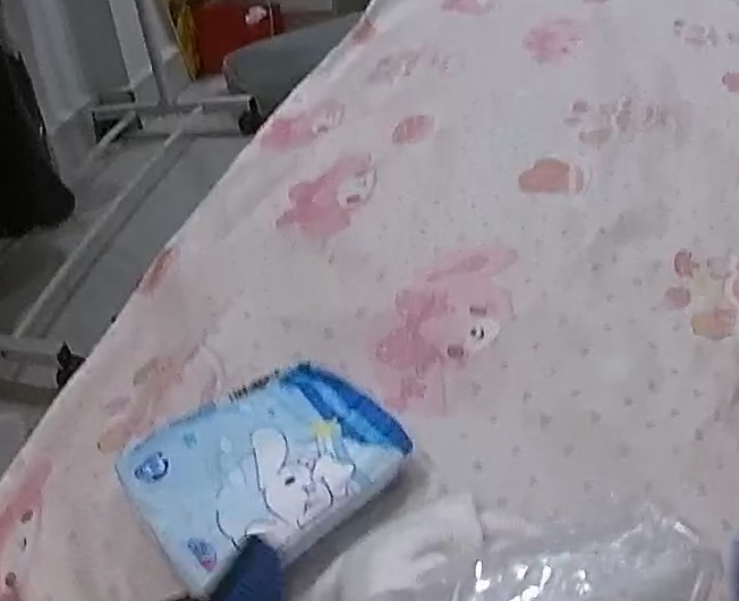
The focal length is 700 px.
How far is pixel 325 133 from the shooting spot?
0.37 metres

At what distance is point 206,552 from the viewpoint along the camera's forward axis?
16.8 cm

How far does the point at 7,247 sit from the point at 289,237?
99.1 centimetres

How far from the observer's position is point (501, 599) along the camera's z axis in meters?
0.09

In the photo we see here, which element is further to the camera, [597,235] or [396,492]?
[597,235]

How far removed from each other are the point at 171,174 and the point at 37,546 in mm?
1130

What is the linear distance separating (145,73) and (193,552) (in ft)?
4.64

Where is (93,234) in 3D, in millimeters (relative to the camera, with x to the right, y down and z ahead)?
(-449, -110, 1062)

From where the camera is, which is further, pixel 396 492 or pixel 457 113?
pixel 457 113

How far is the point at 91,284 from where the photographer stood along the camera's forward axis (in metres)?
1.04

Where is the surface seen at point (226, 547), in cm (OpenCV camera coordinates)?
(-3.9, 6.2, 16.9)

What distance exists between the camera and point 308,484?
0.598 feet

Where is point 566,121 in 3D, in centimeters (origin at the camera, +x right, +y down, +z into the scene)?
(9.8, -9.2, 33.8)

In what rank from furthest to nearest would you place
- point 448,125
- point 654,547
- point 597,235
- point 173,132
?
point 173,132
point 448,125
point 597,235
point 654,547

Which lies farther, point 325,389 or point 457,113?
point 457,113

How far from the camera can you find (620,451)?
0.628 ft

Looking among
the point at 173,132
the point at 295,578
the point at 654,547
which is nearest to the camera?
the point at 654,547

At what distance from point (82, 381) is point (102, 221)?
2.935 feet

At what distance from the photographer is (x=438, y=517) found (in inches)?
6.03

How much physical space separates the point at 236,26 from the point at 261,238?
1.38 m

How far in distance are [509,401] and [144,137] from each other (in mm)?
1320

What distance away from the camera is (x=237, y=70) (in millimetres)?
1350

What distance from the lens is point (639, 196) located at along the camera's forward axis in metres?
0.28
